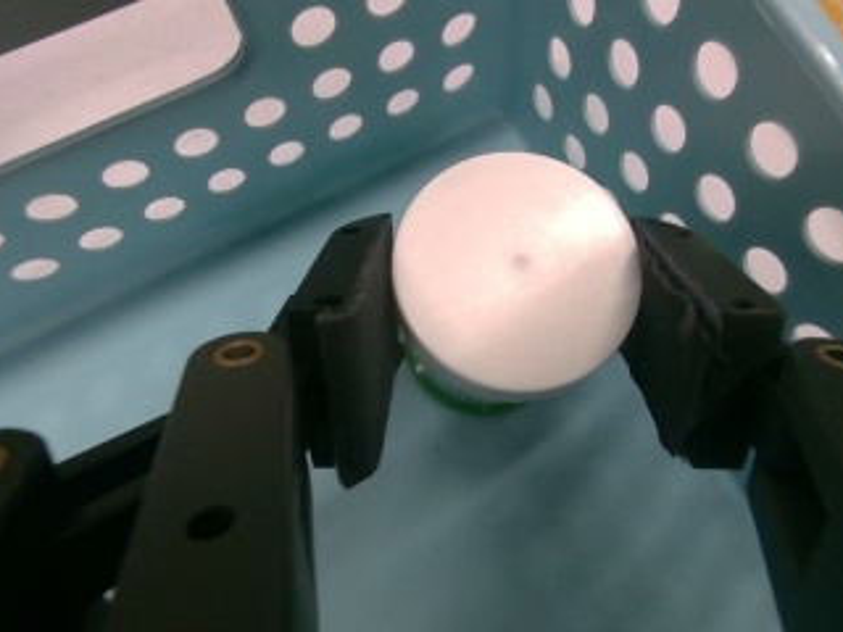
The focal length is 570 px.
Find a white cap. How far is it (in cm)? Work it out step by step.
Location: (515, 251)
Edges: (397, 304), (635, 245)
Size in pixels = √((635 - 397)² + (304 - 245)²) = 245 px
Real size ≈ 3.8 cm
Depth = focal length · real size / size in pixels = 570 · 3.8 / 245 = 8.8 cm
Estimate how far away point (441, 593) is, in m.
0.129
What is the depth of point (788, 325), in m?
0.094
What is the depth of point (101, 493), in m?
0.066
